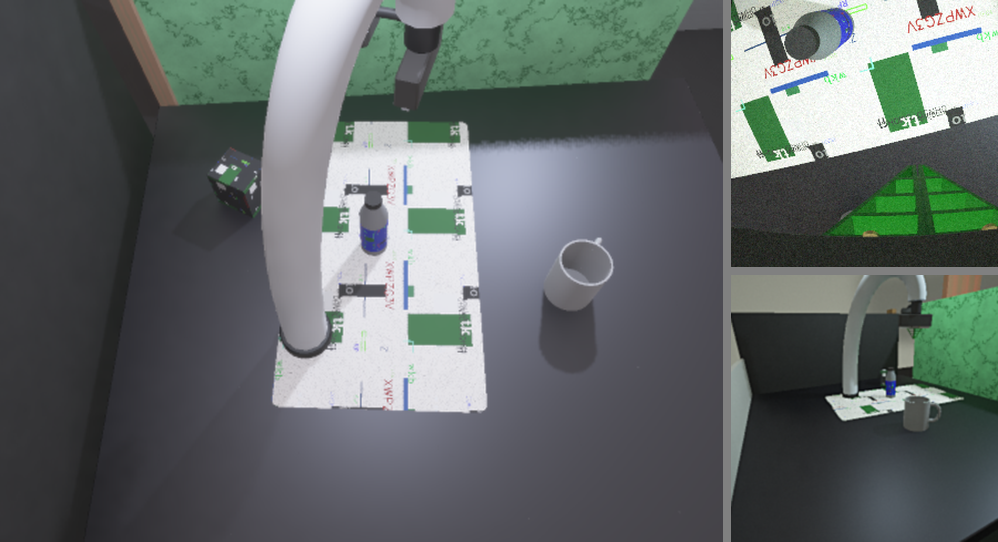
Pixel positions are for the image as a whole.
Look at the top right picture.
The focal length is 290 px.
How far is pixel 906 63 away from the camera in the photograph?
1.254 ft

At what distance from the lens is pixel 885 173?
1.534 feet

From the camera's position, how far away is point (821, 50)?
26.4 centimetres

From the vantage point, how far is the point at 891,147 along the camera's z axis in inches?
17.51

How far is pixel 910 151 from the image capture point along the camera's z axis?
44.3 cm

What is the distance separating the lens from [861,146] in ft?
1.475
